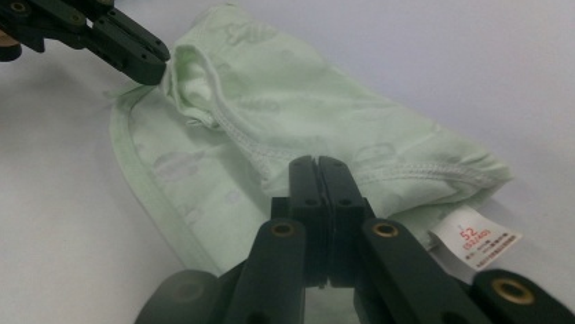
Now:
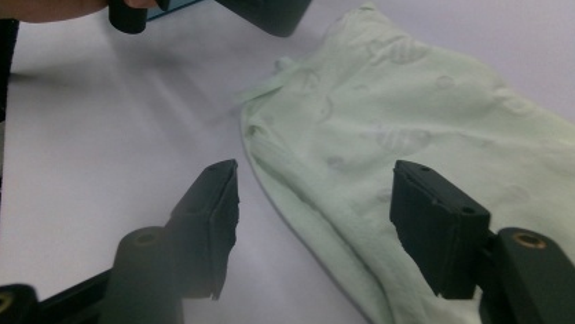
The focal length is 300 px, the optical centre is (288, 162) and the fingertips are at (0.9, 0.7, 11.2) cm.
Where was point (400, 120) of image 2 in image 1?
[257, 92]
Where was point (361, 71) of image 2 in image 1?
[222, 50]
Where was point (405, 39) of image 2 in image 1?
[257, 22]
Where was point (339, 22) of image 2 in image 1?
[204, 12]
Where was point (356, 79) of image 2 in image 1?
[219, 58]
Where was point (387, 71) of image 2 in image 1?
[243, 49]
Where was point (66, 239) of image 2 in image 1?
out of view
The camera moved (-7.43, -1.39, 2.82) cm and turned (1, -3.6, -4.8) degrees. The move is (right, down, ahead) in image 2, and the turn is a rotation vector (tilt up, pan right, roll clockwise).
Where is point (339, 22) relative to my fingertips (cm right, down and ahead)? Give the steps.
Match in image 1: (204, 12)
Lens distortion: small
Corrected for the turn = (204, 12) rotated by (-1, 3.6, 4.8) degrees = (237, 15)
Shift in x = 237 − 339 = -102 px
Pixels from centre = 237 − 288 = -51 px
Depth = (focal length × move right − pixels from centre × move ahead) ÷ shift = (300 × (-7.43) − (-51) × 2.82) ÷ (-102) = (-2229 − (-143.82)) ÷ (-102) = -2085.18 ÷ (-102) = 20.4 cm
Right of the camera = (x − centre x) × depth ÷ focal length = (339 − 288) × 20.4 ÷ 300 = 3.5 cm
Down from the camera = (y − centre y) × depth ÷ focal length = (22 − 162) × 20.4 ÷ 300 = -9.5 cm
Offset = (right, down, depth) − fingertips = (3.5, -9.5, 20.4) − (0.9, 0.7, 11.2) = (2.6, -10.2, 9.2) cm
Between the fingers? no
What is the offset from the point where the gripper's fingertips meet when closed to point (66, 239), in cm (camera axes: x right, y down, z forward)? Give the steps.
Match in image 1: out of view, so can't triangulate
Estimated depth ≈ 15.2 cm
Right of the camera ≈ -11.4 cm
Down from the camera ≈ 3.9 cm
Offset = (right, down, depth) − fingertips = (-11.4, 3.9, 15.2) − (0.9, 0.7, 11.2) = (-12.3, 3.2, 4.0) cm
Between the fingers? no
